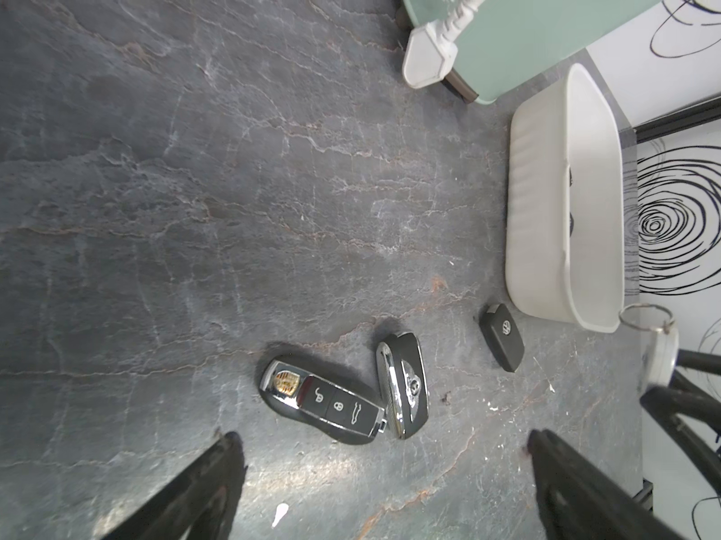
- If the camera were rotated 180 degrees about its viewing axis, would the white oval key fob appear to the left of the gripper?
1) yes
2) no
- 1) yes
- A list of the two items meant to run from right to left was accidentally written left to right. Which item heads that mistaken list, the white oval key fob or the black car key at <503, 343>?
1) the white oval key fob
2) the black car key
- 2) the black car key
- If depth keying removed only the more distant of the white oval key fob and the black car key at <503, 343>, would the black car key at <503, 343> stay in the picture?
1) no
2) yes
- 1) no
